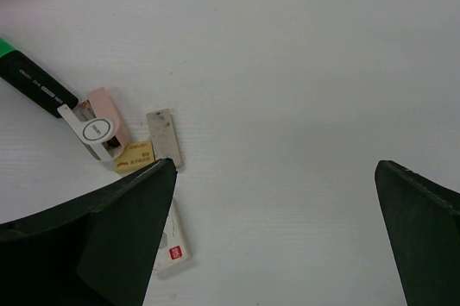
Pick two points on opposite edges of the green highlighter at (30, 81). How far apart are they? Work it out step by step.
Actual span ~ 2.6 cm
Edges: (23, 92), (41, 68)
Span in the image = sqrt((41 - 23)**2 + (92 - 68)**2) = 30 px
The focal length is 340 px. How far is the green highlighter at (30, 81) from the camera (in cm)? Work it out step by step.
Distance = focal length * actual span / span in the image = 340 * 2.6 / 30 = 29.5 cm
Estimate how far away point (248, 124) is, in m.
0.321
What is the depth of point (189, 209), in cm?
28.4
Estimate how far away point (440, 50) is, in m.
0.388
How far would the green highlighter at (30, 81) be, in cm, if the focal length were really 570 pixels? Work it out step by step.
Distance = focal length * actual span / span in the image = 570 * 2.6 / 30 = 49.4 cm
